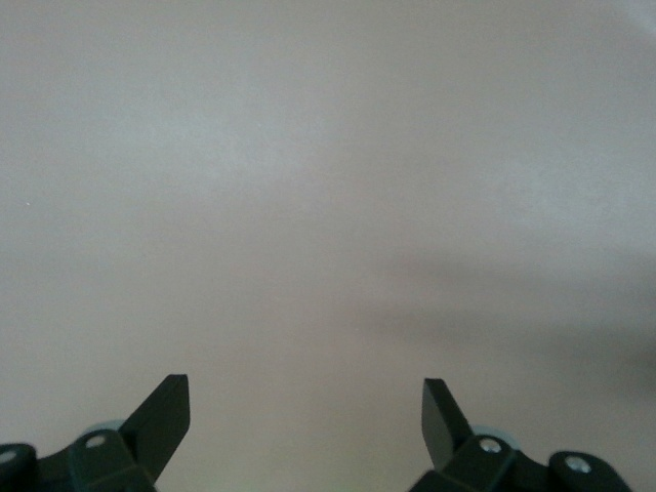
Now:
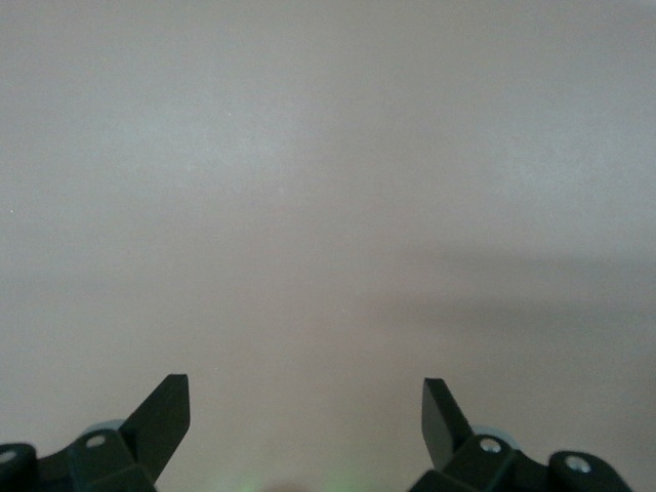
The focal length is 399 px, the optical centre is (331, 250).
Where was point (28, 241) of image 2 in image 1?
[43, 236]
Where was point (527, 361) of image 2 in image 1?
[534, 389]
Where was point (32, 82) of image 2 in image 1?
[61, 78]
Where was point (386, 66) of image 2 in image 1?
[418, 89]
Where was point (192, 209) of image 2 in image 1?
[213, 216]
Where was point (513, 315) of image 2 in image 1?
[523, 343]
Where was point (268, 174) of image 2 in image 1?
[292, 187]
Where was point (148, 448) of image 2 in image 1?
on the gripper
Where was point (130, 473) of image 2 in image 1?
on the gripper
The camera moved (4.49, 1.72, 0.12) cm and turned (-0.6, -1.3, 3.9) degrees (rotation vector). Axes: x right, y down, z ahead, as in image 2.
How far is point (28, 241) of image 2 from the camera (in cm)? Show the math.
Match in image 1: (43, 236)
Lens distortion: small
Without the rotation = (43, 236) rotated by (0.6, 1.3, -3.9) degrees = (56, 251)
Parallax in x = 56 − 28 = 28 px
Pixels from centre = 56 − 331 = -275 px
Depth = (focal length × move right − pixels from centre × move ahead) / parallax = (399 × 4.49 − (-275) × 0.12) / 28 = (1791.51 − (-33)) / 28 = 1824.51 / 28 = 65.2 cm
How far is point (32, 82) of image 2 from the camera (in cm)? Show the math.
Match in image 1: (61, 78)
Lens distortion: small
Without the rotation = (61, 78) rotated by (0.6, 1.3, -3.9) degrees = (62, 94)
Parallax in x = 62 − 32 = 30 px
Pixels from centre = 62 − 331 = -269 px
Depth = (focal length × move right − pixels from centre × move ahead) / parallax = (399 × 4.49 − (-269) × 0.12) / 30 = (1791.51 − (-32.28)) / 30 = 1823.79 / 30 = 60.8 cm
